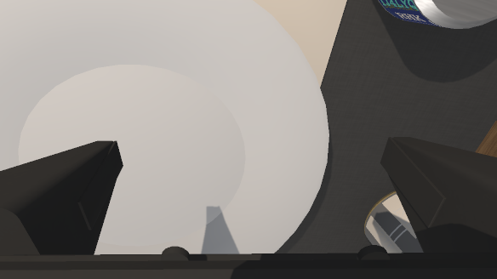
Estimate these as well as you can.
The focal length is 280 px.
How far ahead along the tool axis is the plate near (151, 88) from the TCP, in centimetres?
In the pointing direction, the distance still to close between the jaws and the plate near (151, 88) is 6.4 cm.

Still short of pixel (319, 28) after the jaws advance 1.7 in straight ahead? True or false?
True.

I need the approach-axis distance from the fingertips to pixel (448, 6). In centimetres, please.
The along-axis distance from the fingertips to pixel (448, 6) works out to 6.1 cm.

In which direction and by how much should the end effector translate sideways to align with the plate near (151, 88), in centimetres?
To be in line with the plate near (151, 88), the fingertips should slide 5.0 cm to the left.

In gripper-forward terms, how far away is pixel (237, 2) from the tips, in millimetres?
Along the tool axis, pixel (237, 2) sits beyond the tool tip by 60 mm.

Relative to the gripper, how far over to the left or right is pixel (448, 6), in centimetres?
The left/right displacement of pixel (448, 6) relative to the tool tip is 9.3 cm to the right.

